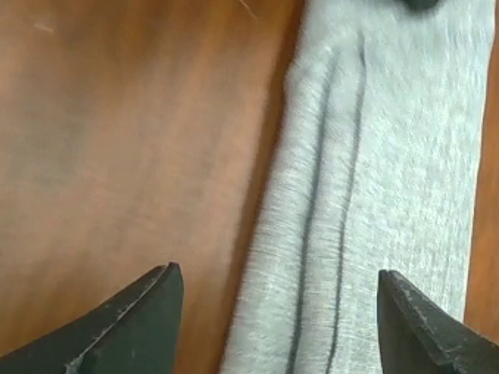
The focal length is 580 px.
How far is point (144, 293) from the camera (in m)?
0.121
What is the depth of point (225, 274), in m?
0.204
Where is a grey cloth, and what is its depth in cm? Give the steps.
Pixel: (374, 173)
Opposite edges: (262, 206), (468, 253)
Apparent size = √((468 - 262)² + (253 - 206)²) = 211 px
True size ≈ 8.3 cm
Depth = focal length · true size / apparent size = 580 · 8.3 / 211 = 22.8 cm
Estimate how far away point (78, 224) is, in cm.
18.6
